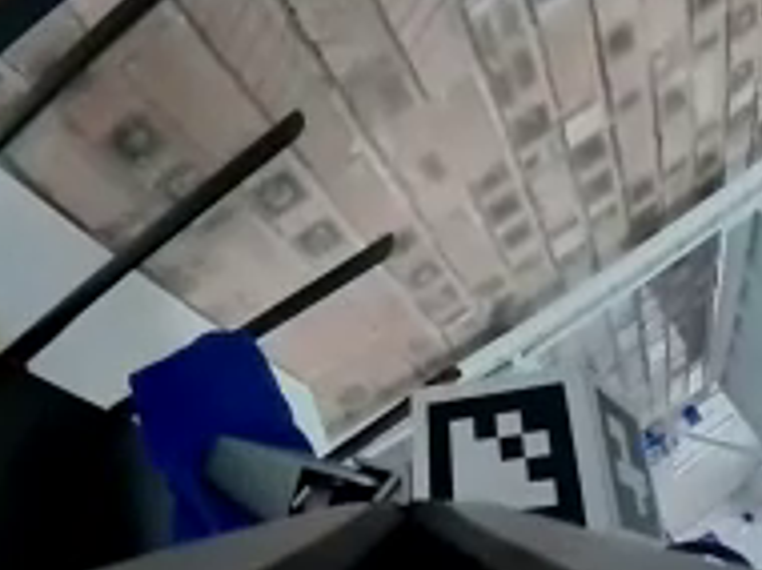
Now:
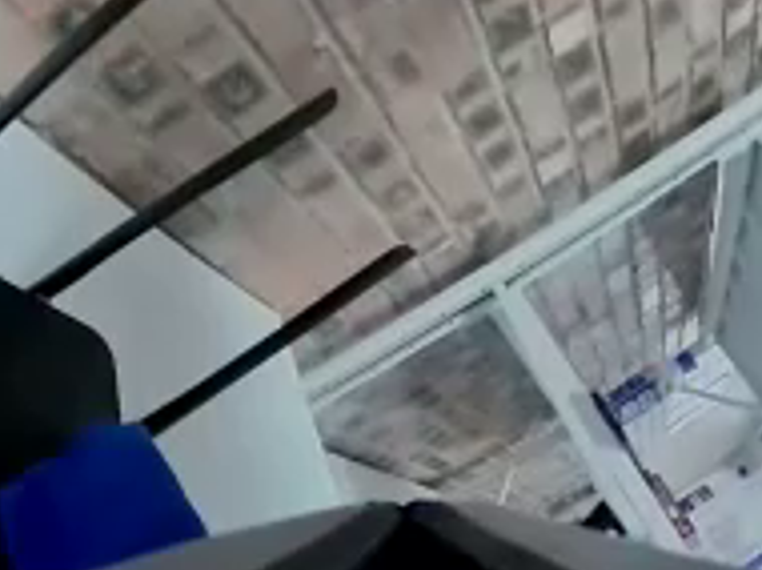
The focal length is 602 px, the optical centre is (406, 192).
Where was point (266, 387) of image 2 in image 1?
hidden
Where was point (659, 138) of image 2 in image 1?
[666, 211]
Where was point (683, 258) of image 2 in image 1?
[688, 314]
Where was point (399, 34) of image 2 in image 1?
[428, 136]
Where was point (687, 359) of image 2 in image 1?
[692, 410]
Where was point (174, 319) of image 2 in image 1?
hidden
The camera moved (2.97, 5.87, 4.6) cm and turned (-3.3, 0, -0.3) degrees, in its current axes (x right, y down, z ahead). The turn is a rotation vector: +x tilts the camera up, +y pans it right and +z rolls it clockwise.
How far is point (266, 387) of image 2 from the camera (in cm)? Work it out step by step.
Match in image 1: hidden, so can't triangulate
Depth by eye ≈ 60.4 cm
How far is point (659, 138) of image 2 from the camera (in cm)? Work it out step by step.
Match in image 1: (666, 211)
Lens distortion: too large to triangulate
Depth by eye ≈ 84.5 cm
